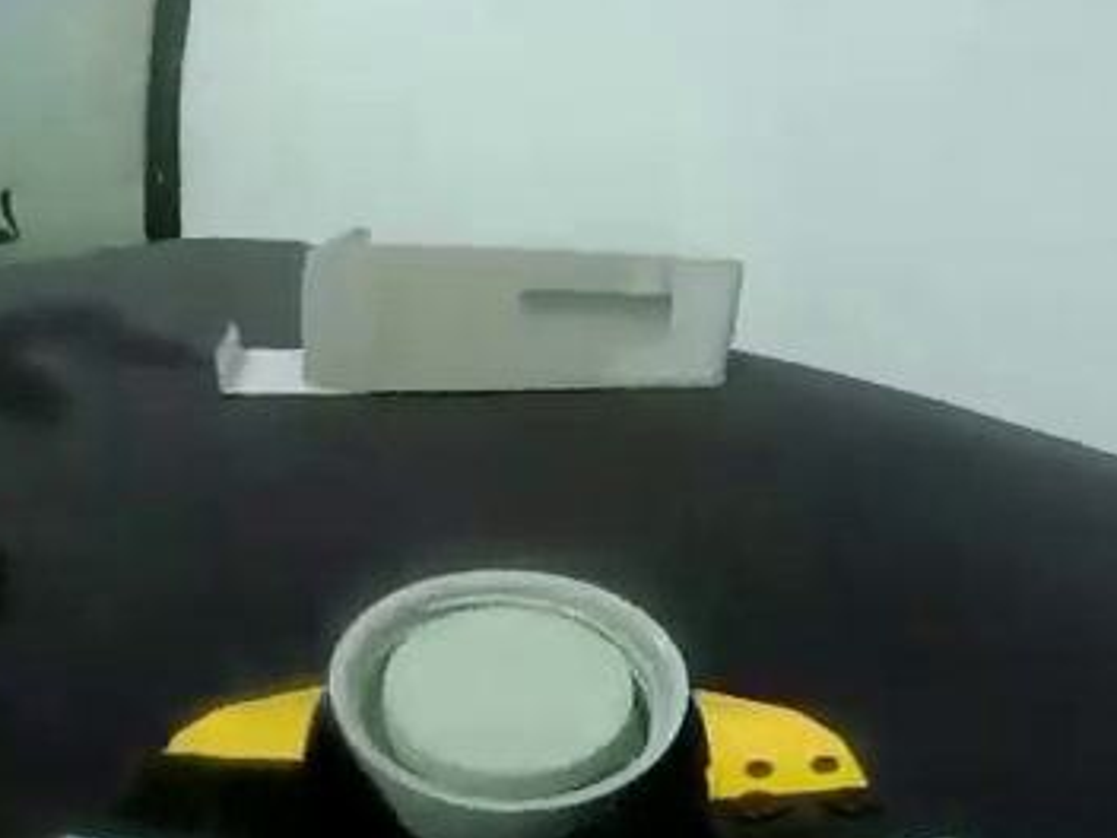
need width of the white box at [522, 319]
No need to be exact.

0.06m

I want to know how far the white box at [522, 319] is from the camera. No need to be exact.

0.30m

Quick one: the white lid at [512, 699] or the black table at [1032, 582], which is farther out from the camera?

The black table

